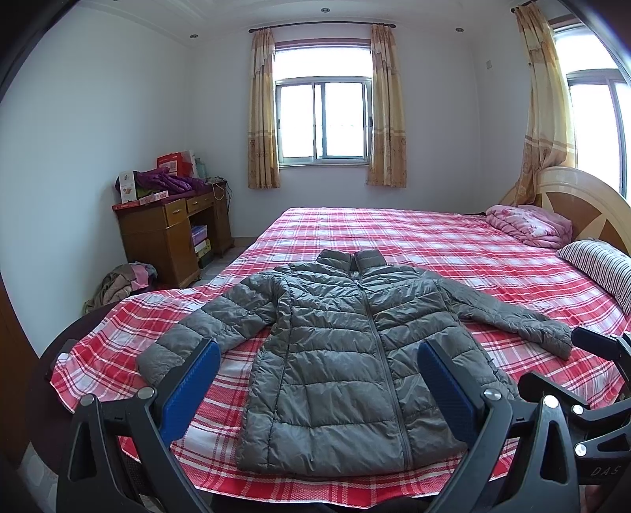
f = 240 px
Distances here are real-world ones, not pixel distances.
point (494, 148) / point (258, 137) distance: 2.4m
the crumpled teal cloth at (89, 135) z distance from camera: can't see any crumpled teal cloth
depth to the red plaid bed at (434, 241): 1.0m
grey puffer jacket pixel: (339, 355)
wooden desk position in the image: (174, 237)
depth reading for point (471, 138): 2.0m
